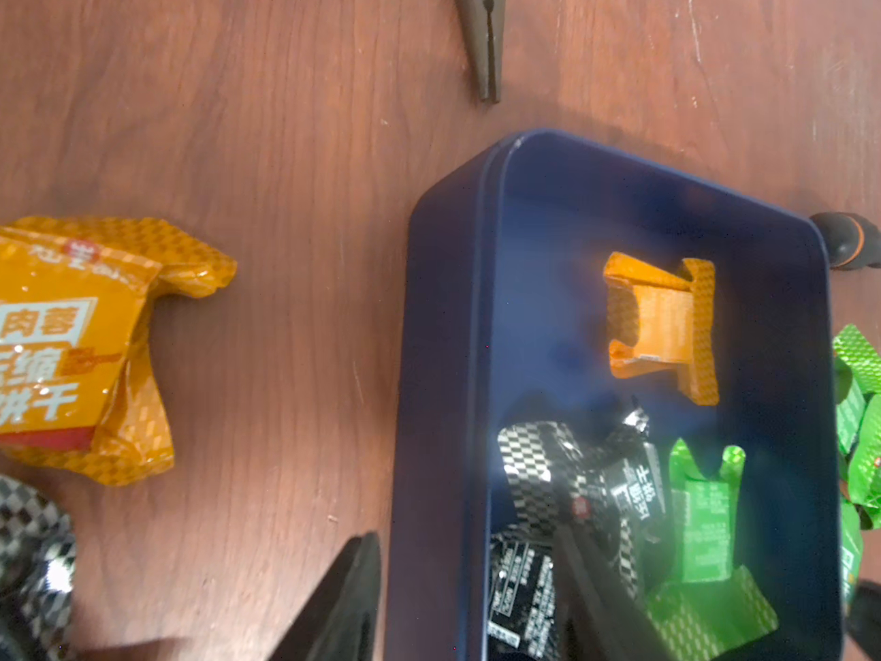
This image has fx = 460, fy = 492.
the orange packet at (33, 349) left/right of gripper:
left
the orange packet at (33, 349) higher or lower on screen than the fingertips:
higher
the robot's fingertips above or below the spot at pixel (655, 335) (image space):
below
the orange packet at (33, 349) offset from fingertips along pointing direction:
2 cm
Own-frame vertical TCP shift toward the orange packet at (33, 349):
up
